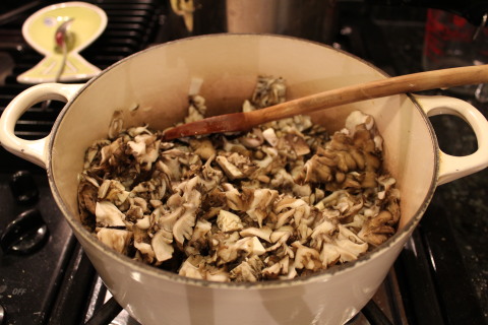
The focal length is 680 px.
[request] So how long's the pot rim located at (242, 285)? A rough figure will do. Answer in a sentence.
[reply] It measures roughly 233 mm.
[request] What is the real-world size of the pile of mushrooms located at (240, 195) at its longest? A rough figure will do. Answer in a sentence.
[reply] It's about 259 mm long.
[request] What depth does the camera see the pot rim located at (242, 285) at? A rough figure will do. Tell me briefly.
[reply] Looks like 402 mm.
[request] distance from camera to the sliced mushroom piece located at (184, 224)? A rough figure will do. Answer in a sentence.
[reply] That's 515 mm.
